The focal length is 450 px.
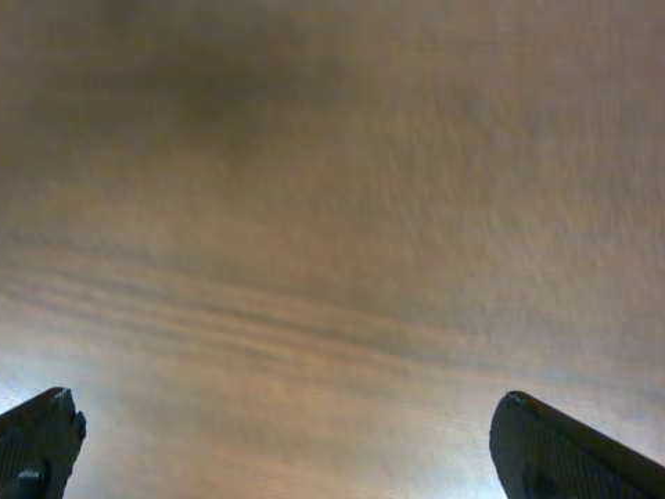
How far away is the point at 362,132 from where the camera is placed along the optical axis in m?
0.269

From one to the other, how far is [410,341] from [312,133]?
0.134 meters

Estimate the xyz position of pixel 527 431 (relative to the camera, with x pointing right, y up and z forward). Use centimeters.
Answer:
(3.6, -3.4, 8.7)

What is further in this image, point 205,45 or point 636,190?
point 205,45

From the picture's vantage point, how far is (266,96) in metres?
0.276

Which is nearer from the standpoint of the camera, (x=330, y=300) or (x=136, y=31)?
(x=330, y=300)

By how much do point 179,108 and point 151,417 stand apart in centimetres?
19.6

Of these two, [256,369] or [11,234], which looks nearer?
[256,369]

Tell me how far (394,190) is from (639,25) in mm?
158

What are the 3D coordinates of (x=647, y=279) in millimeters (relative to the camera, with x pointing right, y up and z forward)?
(163, -15, 250)

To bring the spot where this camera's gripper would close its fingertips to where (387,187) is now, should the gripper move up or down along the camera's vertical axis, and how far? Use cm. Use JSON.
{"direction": "up", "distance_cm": 7.0}

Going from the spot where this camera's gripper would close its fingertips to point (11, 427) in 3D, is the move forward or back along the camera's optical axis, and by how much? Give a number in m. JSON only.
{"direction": "back", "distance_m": 0.026}

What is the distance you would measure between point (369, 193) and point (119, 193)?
16.0cm

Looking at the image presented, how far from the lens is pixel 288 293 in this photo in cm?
26.5

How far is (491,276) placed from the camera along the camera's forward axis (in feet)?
0.842

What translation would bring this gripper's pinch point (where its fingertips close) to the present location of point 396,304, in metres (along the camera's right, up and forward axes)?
(0.046, 0.004, 0.165)

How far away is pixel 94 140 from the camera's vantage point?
0.284 m

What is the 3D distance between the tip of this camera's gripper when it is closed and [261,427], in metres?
0.184

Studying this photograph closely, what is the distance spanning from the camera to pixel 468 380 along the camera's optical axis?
0.831ft

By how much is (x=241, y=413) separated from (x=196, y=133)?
0.574 ft

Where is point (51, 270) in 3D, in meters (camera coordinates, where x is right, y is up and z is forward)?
(-0.186, -0.014, 0.280)

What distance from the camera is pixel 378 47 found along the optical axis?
27.2 centimetres

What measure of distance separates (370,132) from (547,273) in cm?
12.5

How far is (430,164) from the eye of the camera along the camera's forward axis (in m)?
0.264

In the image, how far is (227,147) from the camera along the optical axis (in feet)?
0.905
